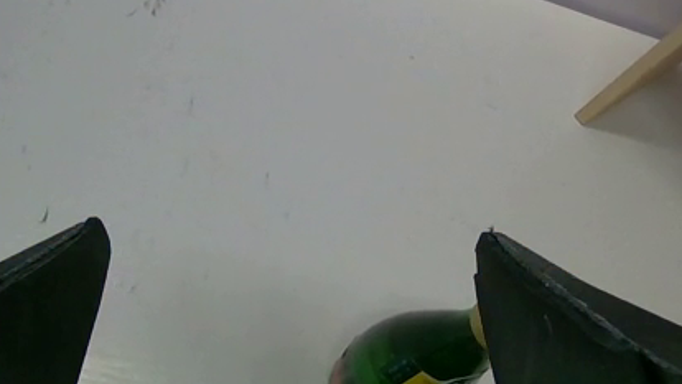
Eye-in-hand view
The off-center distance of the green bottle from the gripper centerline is 5.6 centimetres right.
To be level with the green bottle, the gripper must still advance 5.7 centimetres.
